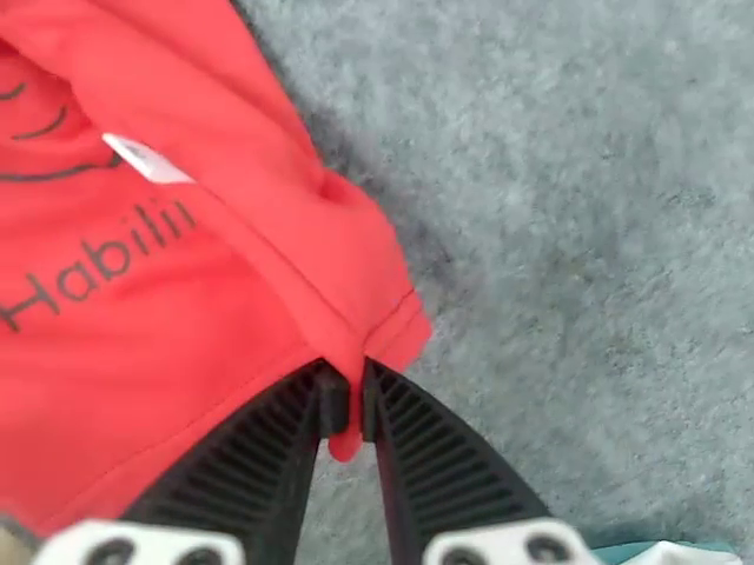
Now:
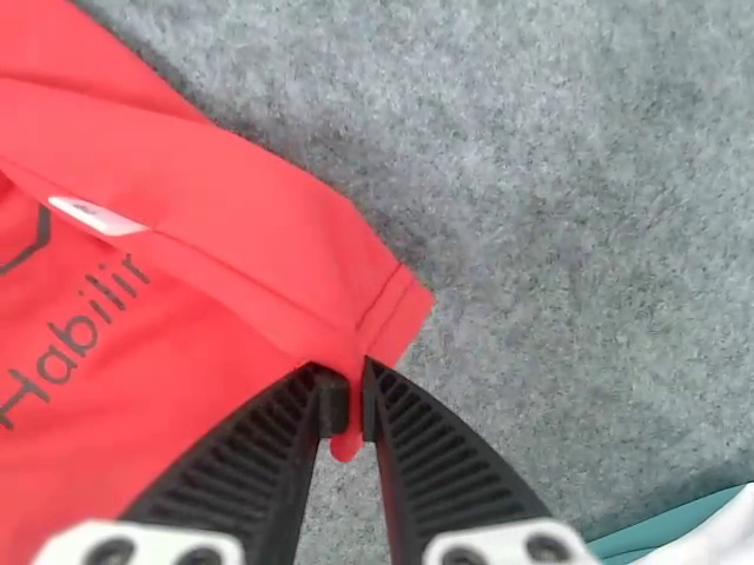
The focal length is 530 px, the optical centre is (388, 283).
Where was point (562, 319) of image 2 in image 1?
[547, 360]
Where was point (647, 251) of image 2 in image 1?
[632, 320]
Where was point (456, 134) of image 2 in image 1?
[508, 173]
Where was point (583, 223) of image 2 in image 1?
[590, 281]
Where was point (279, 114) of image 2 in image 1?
[361, 109]
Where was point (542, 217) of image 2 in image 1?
[557, 267]
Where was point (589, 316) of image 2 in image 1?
[570, 363]
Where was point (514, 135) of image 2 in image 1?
[554, 189]
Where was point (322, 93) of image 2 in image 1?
[403, 102]
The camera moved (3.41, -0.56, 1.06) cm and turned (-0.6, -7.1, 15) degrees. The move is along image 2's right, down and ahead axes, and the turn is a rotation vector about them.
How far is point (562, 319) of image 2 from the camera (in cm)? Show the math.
In image 1: (547, 360)
Lens distortion: small
Without the rotation = (547, 360) rotated by (0.6, 7.1, -15) degrees = (636, 303)
Disparity in x = 636 - 562 = 74 px
Pixels from centre = 636 - 388 = 248 px
Depth = (focal length * move right - pixels from centre * move ahead) / disparity = (530 * 3.41 - 248 * 1.06) / 74 = (1807.3 - 262.88) / 74 = 1544.42 / 74 = 20.9 cm
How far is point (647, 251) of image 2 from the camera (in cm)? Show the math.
In image 1: (632, 320)
Lens distortion: small
Without the rotation = (632, 320) rotated by (0.6, 7.1, -15) degrees = (717, 239)
Disparity in x = 717 - 647 = 70 px
Pixels from centre = 717 - 388 = 329 px
Depth = (focal length * move right - pixels from centre * move ahead) / disparity = (530 * 3.41 - 329 * 1.06) / 70 = (1807.3 - 348.74) / 70 = 1458.56 / 70 = 20.8 cm
